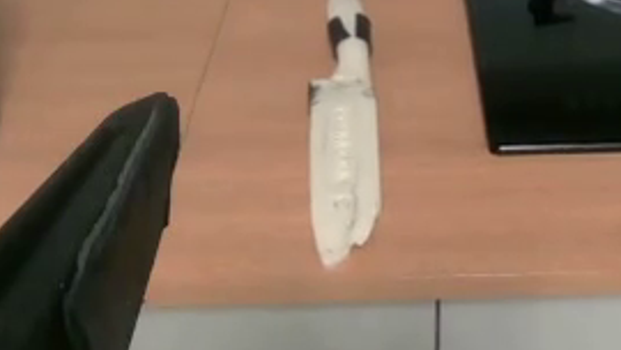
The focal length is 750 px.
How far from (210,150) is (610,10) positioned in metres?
0.32

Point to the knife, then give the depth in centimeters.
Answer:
(343, 150), 44.9 centimeters

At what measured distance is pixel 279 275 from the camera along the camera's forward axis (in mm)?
400

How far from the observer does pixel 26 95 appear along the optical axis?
533 mm

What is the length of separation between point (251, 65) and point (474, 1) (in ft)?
0.60

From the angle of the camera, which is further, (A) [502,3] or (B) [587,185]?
(A) [502,3]

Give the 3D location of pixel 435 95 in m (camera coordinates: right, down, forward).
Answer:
(0.086, -0.053, 0.497)

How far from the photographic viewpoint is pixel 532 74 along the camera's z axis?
0.50 m

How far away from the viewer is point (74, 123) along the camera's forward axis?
1.662ft

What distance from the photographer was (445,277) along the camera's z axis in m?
0.40

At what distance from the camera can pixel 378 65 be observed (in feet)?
1.73

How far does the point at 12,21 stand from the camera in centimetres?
60.5

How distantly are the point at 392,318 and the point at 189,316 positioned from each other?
116 mm

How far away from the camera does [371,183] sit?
427 millimetres

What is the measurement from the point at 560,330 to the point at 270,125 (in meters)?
0.22

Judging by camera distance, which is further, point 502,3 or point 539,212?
point 502,3

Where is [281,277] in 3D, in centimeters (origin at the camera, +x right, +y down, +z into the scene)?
(-1.3, 5.3, 40.0)
